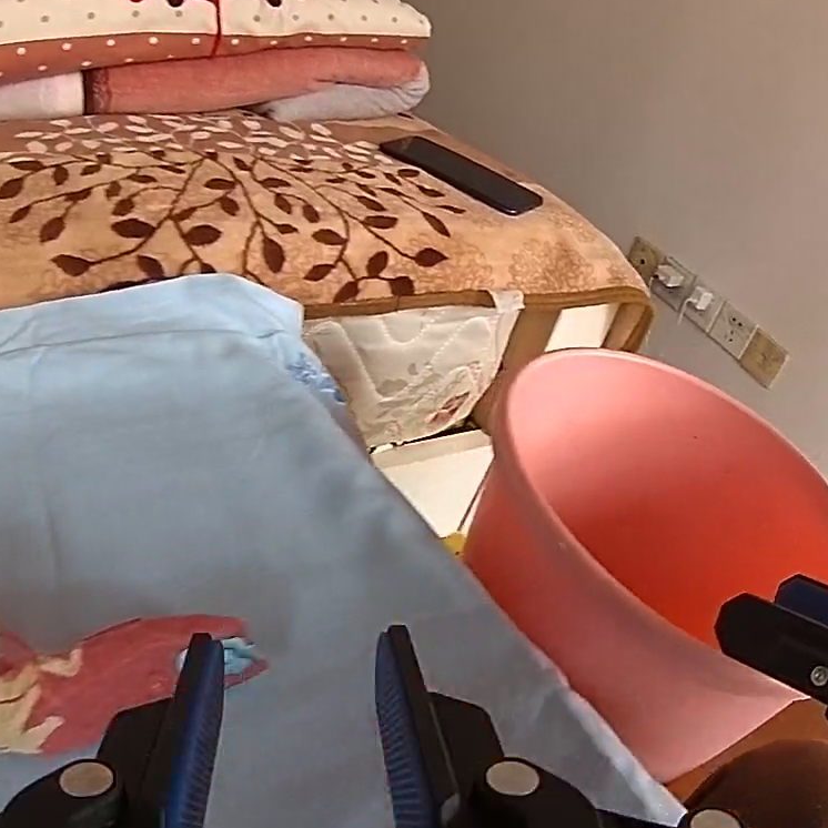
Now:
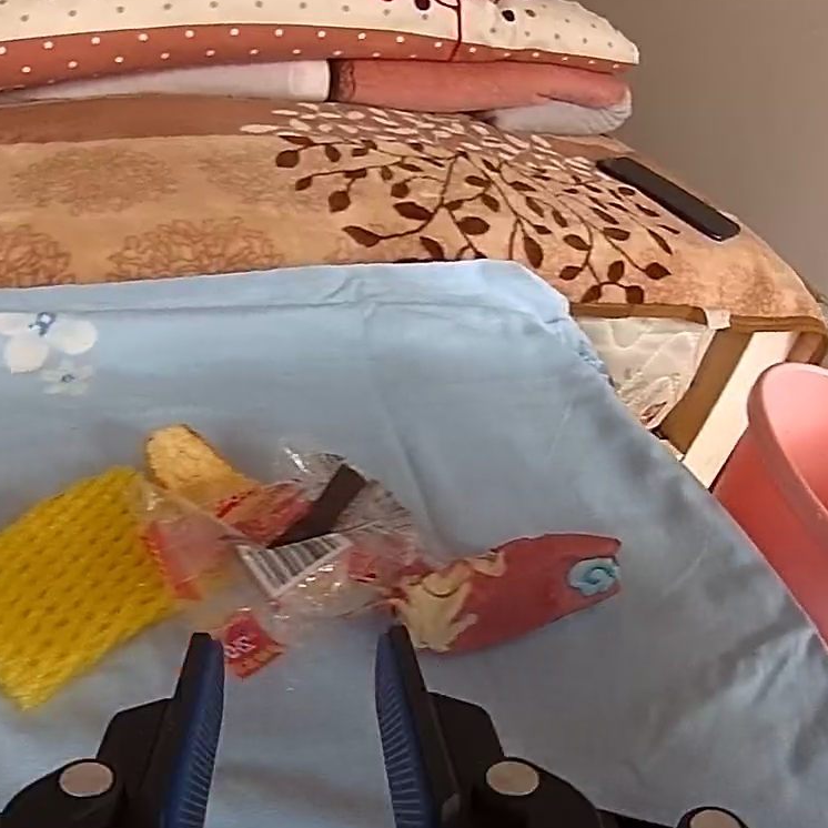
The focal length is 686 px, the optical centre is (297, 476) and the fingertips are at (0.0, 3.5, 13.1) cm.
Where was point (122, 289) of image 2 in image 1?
out of view
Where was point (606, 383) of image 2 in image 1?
[319, 401]
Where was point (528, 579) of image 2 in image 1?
[113, 676]
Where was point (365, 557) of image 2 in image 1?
out of view
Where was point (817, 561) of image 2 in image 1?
[568, 595]
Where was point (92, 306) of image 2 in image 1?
out of view
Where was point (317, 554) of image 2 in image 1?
out of view
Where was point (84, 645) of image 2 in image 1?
out of view
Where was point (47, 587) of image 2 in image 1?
out of view
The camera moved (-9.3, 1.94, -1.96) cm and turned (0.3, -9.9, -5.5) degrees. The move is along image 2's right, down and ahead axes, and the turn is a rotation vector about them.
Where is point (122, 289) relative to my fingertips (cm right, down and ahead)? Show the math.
In image 1: out of view, so can't triangulate
Depth by eye ~ 30.1 cm
Right of the camera ~ -8.1 cm
Down from the camera ~ -8.6 cm
Offset = (right, down, depth) - fingertips = (-8.1, -8.6, 30.1) - (0.0, 3.5, 13.1) = (-8.1, -12.1, 17.0) cm
Between the fingers? no
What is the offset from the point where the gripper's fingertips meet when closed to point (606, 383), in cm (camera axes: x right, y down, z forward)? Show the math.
In image 1: (319, 401)
Lens distortion: too large to triangulate
Depth by eye ~ 32.3 cm
Right of the camera ~ 15.8 cm
Down from the camera ~ -4.7 cm
Offset = (right, down, depth) - fingertips = (15.8, -4.7, 32.3) - (0.0, 3.5, 13.1) = (15.8, -8.2, 19.2) cm
Between the fingers? no
